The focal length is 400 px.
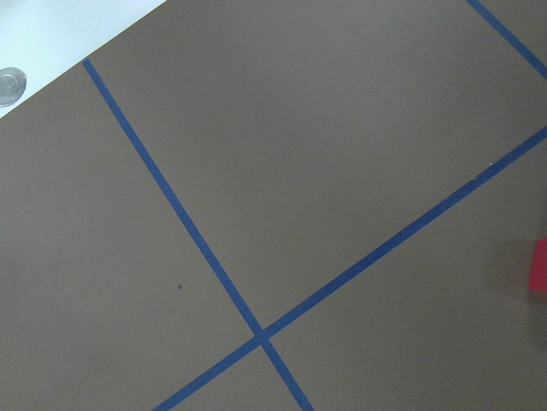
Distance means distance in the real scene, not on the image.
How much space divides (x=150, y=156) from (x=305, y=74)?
20.1cm

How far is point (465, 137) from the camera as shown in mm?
416

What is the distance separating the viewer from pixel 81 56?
563 mm

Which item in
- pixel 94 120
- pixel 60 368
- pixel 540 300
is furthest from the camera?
pixel 94 120

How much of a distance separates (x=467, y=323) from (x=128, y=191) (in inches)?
15.05

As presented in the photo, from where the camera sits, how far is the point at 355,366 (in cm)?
38.6

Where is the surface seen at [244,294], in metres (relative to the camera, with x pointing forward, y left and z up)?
(0.415, 0.031, -0.091)

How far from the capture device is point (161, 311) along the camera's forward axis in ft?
1.38

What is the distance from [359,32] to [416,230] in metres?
0.23

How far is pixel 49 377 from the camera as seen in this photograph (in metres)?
0.42

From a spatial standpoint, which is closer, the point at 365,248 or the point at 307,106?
the point at 365,248

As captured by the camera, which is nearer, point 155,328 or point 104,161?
point 155,328

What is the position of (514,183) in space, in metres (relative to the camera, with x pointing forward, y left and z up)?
(0.400, -0.244, 0.024)

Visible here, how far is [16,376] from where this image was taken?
0.43 meters

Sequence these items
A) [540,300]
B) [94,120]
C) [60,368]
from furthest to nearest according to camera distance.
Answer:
[94,120]
[60,368]
[540,300]

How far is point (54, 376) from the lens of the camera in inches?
16.66

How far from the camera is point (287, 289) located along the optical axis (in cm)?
40.9

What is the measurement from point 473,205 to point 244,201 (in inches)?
9.32

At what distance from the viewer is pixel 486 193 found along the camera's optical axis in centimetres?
40.2

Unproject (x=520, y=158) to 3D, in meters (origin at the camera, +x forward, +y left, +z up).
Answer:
(0.405, -0.253, 0.049)

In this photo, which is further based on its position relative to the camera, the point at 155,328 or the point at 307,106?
the point at 307,106

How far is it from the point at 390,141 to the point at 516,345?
23.2cm

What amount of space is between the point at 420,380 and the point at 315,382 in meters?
0.10
